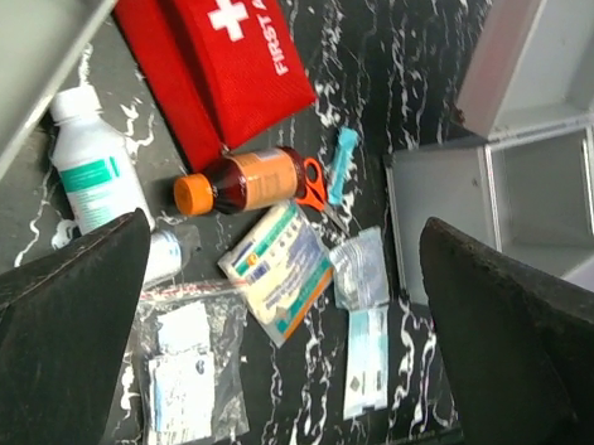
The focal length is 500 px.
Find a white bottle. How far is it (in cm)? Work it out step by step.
Location: (92, 164)
Endpoints: (61, 176), (128, 153)
Size in pixels = sqrt((128 - 61)**2 + (176 - 153)**2) = 71 px
Actual size ~ 4.1 cm
Depth = focal length * actual size / size in pixels = 500 * 4.1 / 71 = 28.9 cm
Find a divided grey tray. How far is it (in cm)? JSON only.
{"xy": [0, 4], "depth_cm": 30.0}
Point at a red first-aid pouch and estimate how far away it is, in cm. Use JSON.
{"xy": [199, 17], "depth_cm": 35.0}
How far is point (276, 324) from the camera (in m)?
0.416
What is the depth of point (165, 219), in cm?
36.5
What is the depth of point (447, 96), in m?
0.598
